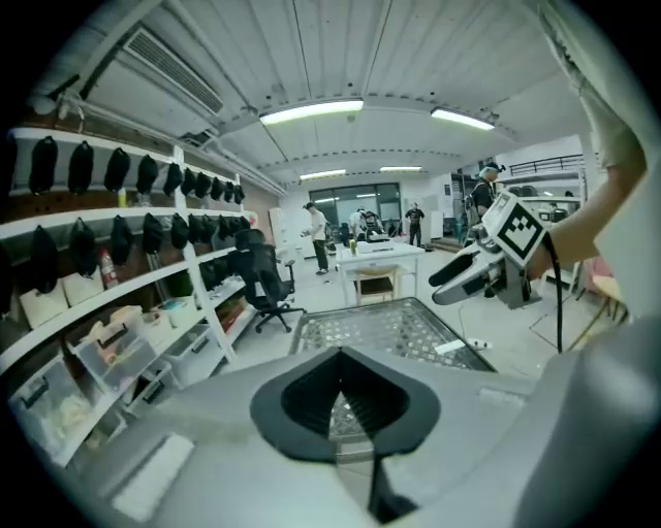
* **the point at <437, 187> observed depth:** 4.410 metres.
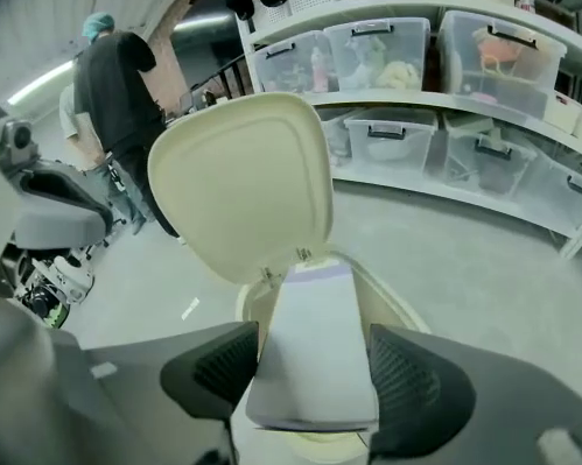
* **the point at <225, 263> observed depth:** 0.231 metres.
